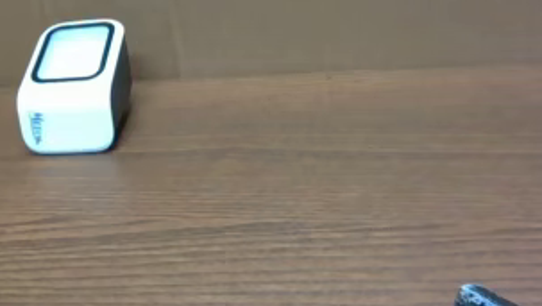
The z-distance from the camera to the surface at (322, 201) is 44 centimetres.
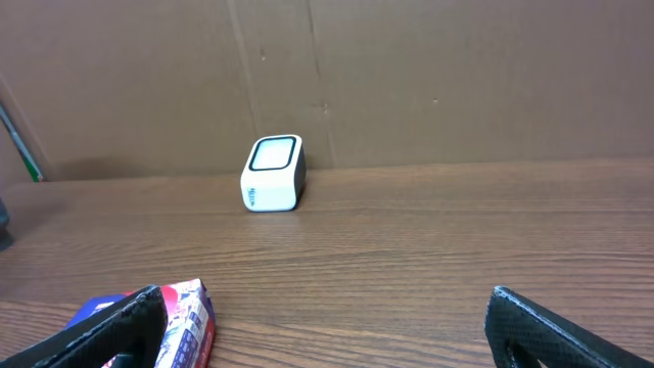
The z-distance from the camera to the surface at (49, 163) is 86 centimetres.
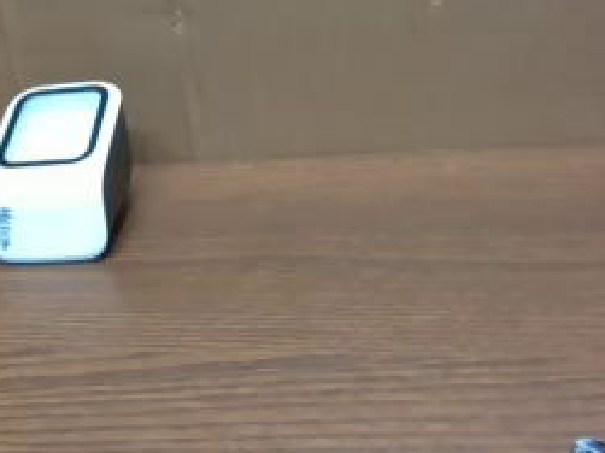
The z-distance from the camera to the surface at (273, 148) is 64 centimetres.
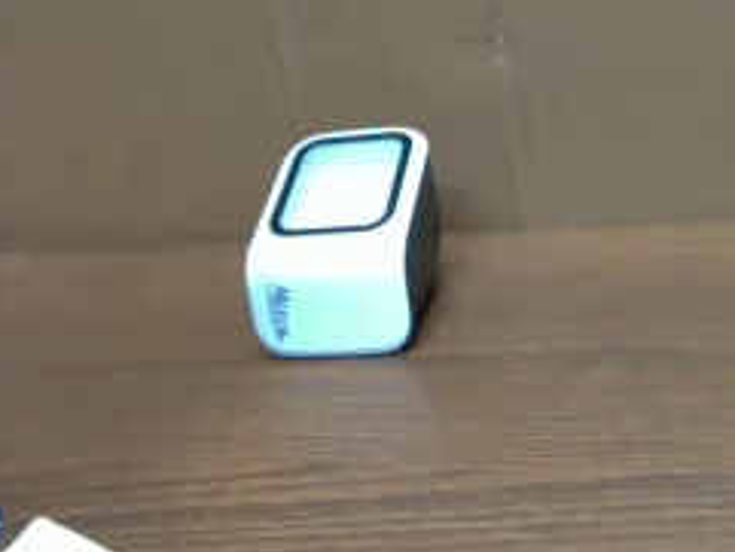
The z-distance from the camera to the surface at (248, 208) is 73 centimetres.
